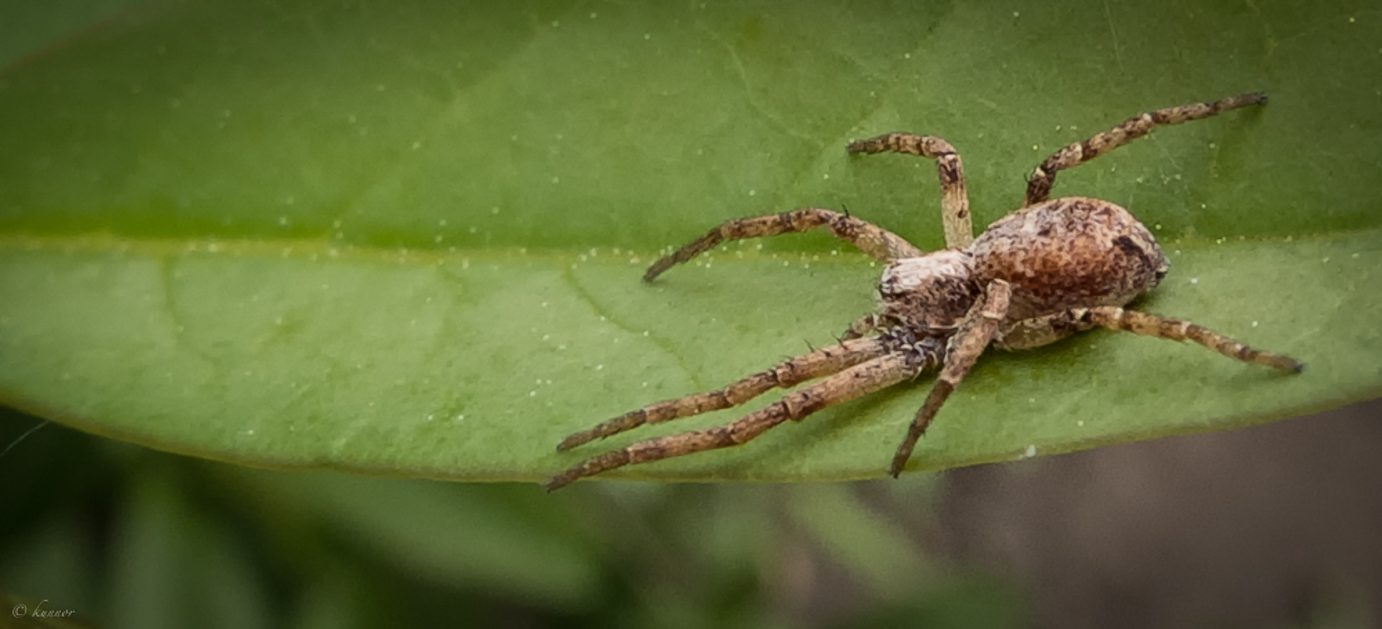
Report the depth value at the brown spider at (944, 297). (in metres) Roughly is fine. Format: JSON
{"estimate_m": 0.03}
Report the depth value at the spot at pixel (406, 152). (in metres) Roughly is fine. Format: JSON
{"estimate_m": 0.03}
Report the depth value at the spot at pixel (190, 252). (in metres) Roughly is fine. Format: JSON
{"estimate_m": 0.03}
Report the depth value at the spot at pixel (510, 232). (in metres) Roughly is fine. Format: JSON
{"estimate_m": 0.03}
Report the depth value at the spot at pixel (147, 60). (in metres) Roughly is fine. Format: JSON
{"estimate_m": 0.03}
